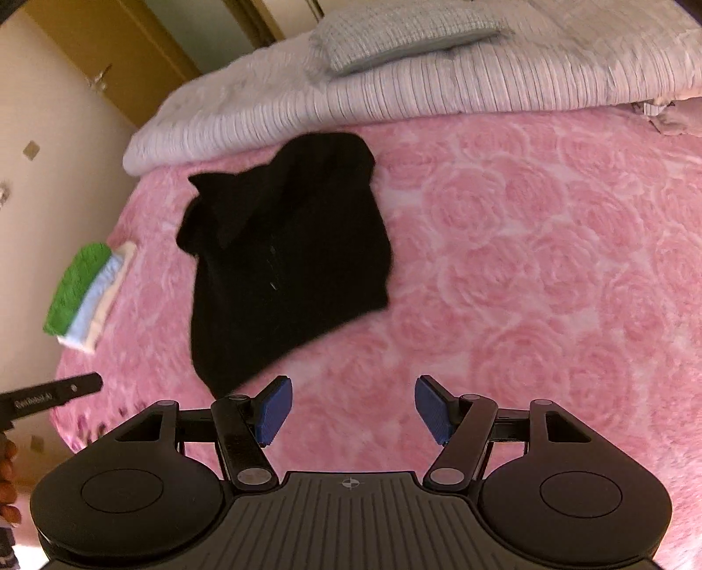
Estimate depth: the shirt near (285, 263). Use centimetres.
~51.4 centimetres
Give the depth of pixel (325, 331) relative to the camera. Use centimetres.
~44.3 centimetres
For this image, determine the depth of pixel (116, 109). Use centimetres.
~138.5 centimetres
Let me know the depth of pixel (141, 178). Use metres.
~0.940 metres
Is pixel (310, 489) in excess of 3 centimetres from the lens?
yes
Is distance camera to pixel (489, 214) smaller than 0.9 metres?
yes
